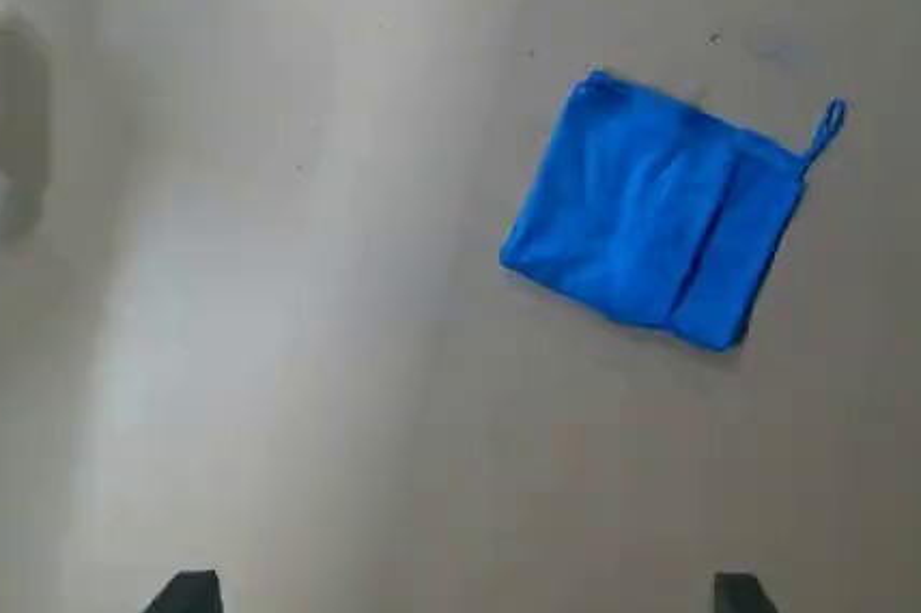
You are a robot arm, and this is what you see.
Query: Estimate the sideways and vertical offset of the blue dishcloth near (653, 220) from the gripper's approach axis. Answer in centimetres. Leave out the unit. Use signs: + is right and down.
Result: 9.7, -5.4
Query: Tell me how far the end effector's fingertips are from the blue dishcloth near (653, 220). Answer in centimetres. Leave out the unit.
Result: 43.2
